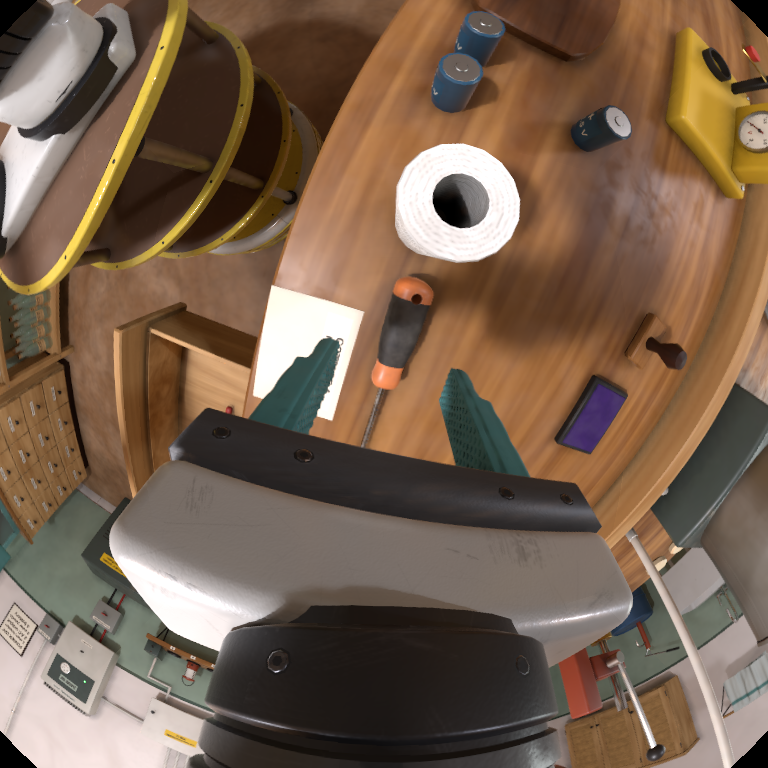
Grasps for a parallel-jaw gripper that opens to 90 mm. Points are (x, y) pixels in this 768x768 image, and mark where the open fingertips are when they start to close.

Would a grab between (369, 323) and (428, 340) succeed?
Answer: Yes

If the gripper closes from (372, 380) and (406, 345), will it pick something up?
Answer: No

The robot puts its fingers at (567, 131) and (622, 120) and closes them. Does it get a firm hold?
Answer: Yes

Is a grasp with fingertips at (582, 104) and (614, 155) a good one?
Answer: Yes

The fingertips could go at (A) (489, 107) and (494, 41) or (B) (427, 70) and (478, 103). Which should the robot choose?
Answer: B

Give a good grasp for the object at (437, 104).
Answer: [[421, 74], [486, 97]]

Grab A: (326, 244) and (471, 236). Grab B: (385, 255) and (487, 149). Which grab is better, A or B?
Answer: B

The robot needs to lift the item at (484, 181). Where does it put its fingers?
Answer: [[403, 153], [492, 266]]

